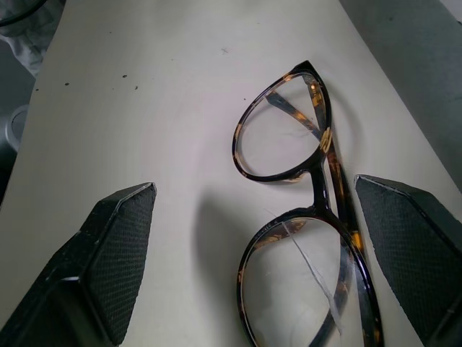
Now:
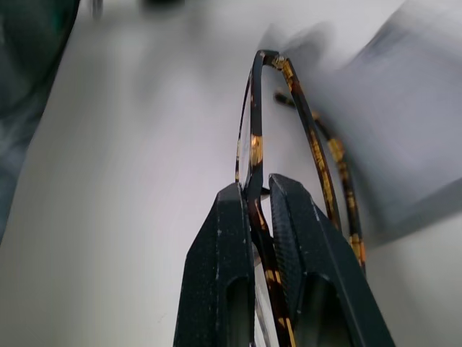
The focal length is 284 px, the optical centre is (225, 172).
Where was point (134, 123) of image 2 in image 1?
[167, 14]
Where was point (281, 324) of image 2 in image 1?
on the gripper
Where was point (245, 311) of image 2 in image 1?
on the gripper
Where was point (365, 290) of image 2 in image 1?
on the gripper
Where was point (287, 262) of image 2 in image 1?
on the gripper
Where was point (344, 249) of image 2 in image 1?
on the gripper
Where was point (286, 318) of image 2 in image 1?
on the gripper
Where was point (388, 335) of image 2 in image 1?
on the gripper
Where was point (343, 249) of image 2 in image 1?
on the gripper
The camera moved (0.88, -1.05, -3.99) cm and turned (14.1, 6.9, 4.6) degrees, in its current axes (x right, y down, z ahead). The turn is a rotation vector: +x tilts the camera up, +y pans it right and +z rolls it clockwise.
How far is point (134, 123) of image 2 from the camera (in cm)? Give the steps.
Same point in image 1: (167, 14)
Lens distortion: small
With the camera's turn undone = (167, 14) rotated by (-14.1, -6.9, -4.6) degrees = (128, 98)
Parallax in y = 98 - 123 = -25 px
Pixels from centre = 98 - 172 = -74 px
Depth = (focal length × move down - pixels from centre × move ahead) / parallax = (284 × (-1.05) - (-74) × (-3.99)) / (-25) = (-298.2 - 295.26) / (-25) = -593.46 / (-25) = 23.7 cm
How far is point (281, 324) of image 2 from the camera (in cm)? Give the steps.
Same point in image 1: it moves with the camera, so can't triangulate
Depth by eye ≈ 7.0 cm
